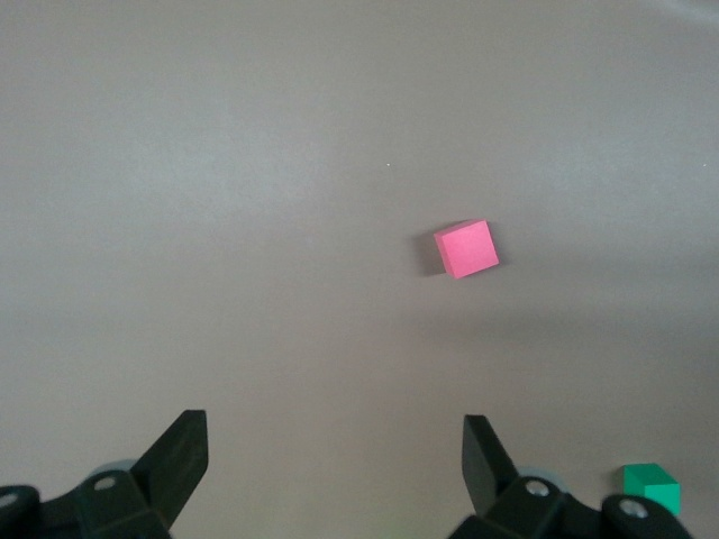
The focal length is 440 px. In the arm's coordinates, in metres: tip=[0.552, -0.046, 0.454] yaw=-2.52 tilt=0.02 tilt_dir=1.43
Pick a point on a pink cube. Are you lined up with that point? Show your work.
Pink cube: at (465, 244)
Spot straight below the gripper: (361, 284)
Offset right in the image ≈ 0.135 m
Offset up in the image ≈ 0.056 m
Image right, in the arm's axes = (cos(yaw), sin(yaw)) = (cos(-2.52), sin(-2.52)) = (-0.813, -0.582)
Image up, in the arm's axes = (-sin(yaw), cos(yaw)) = (0.582, -0.813)
Move = offset right × image right + offset up × image up = 0.135 × (-0.813, -0.582) + 0.056 × (0.582, -0.813) = (-0.077, -0.124) m
Target = tip + move = (0.552, -0.046) + (-0.077, -0.124) = (0.475, -0.170) m
Length of the move = √((-0.077)² + (-0.124)²) = 0.146 m
Lined up (within 0.02 m)? 0.146 ≥ 0.02, so no
